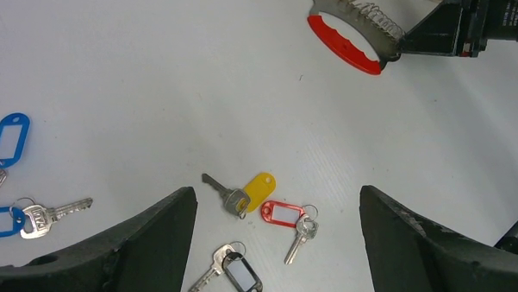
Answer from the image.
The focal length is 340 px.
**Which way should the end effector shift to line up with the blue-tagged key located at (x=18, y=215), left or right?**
Left, as far as I can tell.

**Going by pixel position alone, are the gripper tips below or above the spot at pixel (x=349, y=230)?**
In the frame, the gripper tips are above the spot at pixel (x=349, y=230).

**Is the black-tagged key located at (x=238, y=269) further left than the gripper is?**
yes

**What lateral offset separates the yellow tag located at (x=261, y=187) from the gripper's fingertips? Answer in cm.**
1.6 cm to the left, roughly.

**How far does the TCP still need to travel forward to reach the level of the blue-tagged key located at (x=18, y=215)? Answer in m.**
0.043 m ahead.

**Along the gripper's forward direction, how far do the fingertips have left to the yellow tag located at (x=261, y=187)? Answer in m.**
0.104 m more.

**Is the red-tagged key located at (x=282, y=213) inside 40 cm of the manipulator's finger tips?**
yes

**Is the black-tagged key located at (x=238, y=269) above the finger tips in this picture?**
No.

